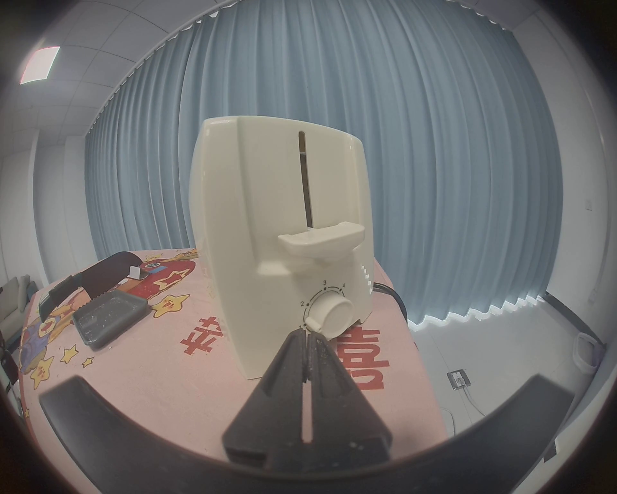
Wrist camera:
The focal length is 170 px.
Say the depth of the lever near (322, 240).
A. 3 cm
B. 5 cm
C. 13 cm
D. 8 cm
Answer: D
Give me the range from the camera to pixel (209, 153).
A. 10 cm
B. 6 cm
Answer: B
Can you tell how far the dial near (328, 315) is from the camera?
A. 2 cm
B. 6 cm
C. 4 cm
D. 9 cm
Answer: D
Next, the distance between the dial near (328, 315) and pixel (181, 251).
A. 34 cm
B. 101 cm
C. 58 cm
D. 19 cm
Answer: C
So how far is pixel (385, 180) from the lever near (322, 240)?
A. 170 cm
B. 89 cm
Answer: B
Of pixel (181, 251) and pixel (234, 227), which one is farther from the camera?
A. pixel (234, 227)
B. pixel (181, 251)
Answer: B
